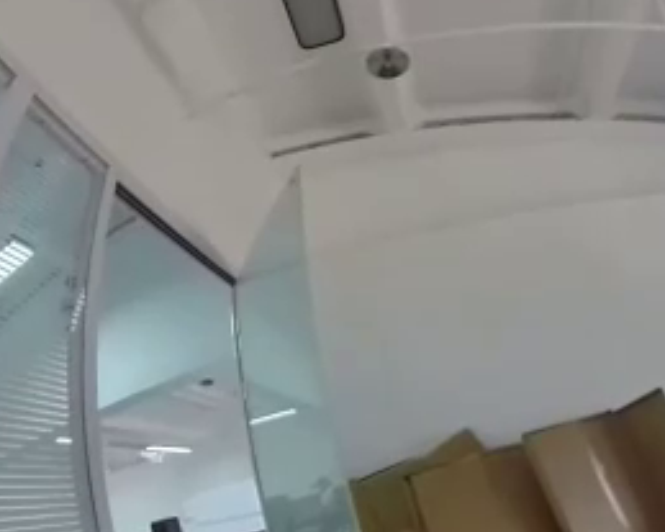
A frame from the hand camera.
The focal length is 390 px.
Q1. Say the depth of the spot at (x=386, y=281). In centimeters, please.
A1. 209.6 centimeters.

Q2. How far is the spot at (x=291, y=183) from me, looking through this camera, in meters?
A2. It's 1.515 meters away.

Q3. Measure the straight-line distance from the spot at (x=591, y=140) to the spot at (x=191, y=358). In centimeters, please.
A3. Around 294.4 centimeters, point to point.

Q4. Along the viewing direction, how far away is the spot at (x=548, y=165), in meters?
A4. Roughly 2.311 meters from the viewpoint.

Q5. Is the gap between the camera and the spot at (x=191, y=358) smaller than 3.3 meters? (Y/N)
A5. Y.

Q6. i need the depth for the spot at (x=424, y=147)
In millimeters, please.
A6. Maybe 2651 millimeters.

